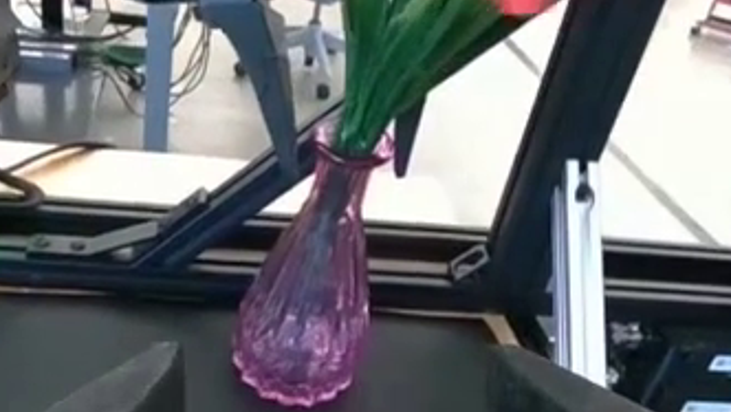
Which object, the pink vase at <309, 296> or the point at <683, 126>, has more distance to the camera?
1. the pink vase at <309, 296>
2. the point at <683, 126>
2. the point at <683, 126>
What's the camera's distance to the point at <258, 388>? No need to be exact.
1 foot.
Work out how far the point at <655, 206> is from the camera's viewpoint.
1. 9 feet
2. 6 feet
1. 9 feet
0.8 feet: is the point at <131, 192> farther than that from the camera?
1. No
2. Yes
2. Yes
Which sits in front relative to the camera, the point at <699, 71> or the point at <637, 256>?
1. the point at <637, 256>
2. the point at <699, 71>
1. the point at <637, 256>
